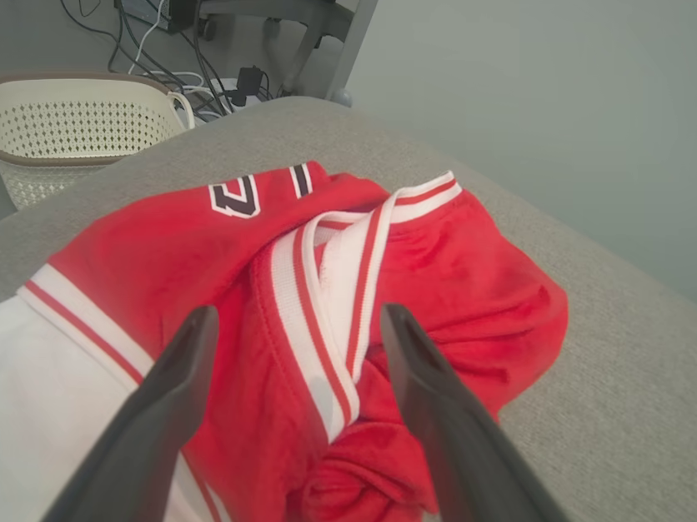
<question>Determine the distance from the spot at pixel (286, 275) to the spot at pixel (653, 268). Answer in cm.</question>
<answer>Somewhere around 70.4 centimetres.</answer>
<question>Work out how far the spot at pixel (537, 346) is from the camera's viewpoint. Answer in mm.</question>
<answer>169 millimetres, roughly.</answer>
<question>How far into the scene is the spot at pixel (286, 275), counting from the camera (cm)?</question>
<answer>It's about 13.9 centimetres away.</answer>
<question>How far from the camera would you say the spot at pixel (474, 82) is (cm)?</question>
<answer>Depth: 64.1 centimetres.</answer>
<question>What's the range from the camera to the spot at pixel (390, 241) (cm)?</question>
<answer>That's 17.2 centimetres.</answer>
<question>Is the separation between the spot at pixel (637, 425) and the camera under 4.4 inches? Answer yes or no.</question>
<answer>no</answer>
